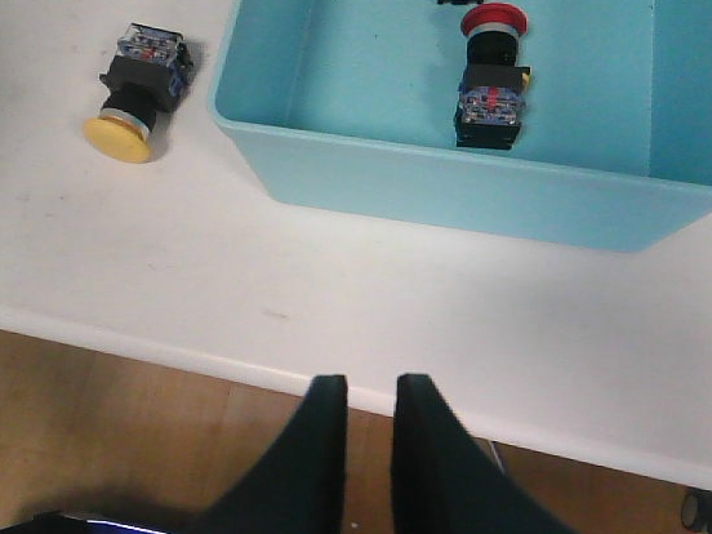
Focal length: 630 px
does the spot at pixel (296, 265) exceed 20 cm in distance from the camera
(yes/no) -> yes
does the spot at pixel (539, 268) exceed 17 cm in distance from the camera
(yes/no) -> yes
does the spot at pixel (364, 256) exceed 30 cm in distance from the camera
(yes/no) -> yes
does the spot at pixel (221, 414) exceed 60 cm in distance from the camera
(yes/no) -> yes
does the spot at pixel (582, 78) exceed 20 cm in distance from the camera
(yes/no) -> yes
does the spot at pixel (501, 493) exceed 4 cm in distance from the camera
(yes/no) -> yes
